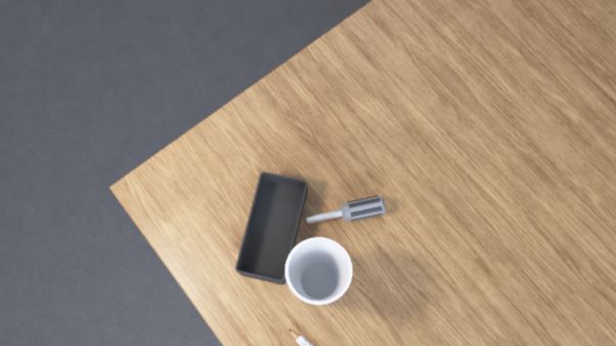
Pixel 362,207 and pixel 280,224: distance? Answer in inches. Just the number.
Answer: 4
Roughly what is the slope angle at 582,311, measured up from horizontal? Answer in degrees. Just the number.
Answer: 0
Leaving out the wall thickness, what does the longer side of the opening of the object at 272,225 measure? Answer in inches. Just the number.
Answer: 5
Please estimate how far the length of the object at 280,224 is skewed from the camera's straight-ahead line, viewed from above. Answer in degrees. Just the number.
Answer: 17
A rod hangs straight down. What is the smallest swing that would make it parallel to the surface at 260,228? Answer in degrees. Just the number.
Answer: 90
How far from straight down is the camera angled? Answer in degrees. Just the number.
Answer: 18
